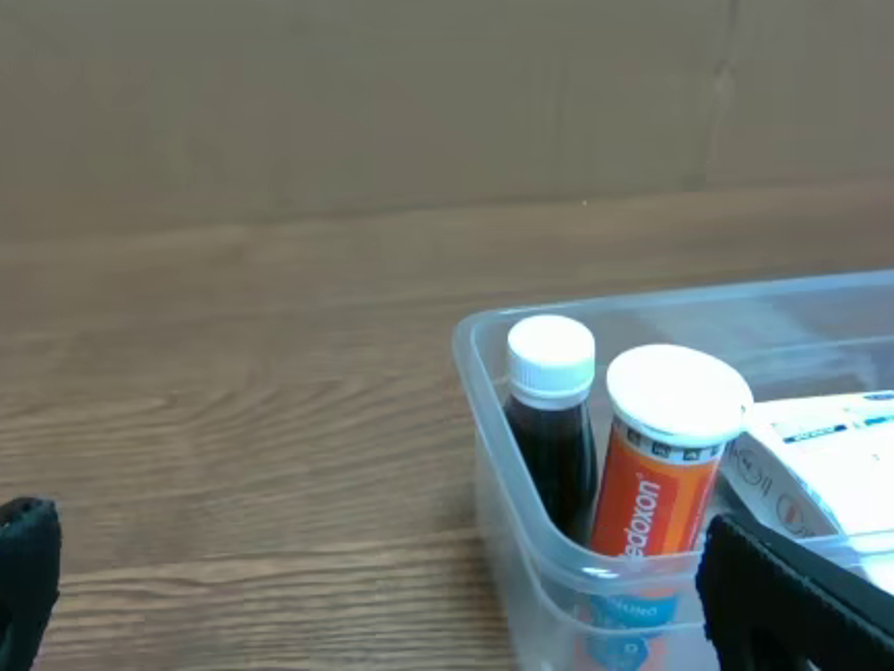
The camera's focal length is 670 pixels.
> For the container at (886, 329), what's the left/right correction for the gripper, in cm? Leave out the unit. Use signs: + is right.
22.8
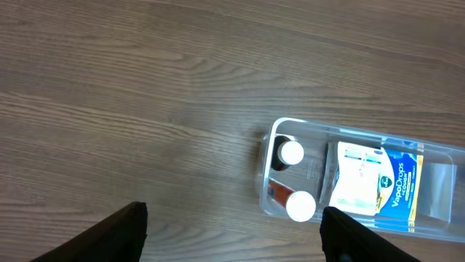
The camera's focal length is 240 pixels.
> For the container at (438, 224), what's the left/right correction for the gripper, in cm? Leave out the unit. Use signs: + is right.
32.6
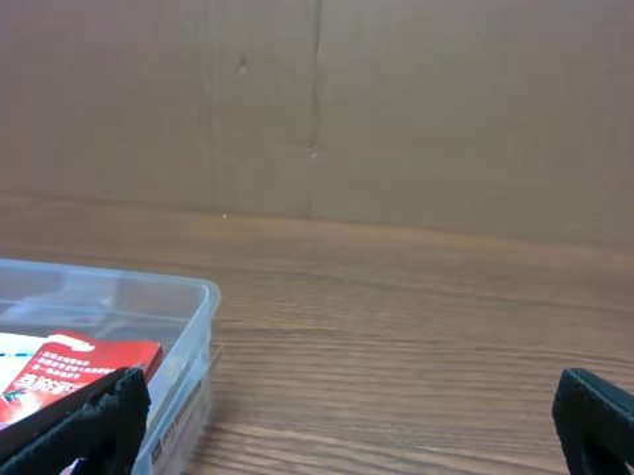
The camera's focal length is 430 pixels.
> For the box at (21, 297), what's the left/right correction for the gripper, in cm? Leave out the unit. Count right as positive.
-24.1
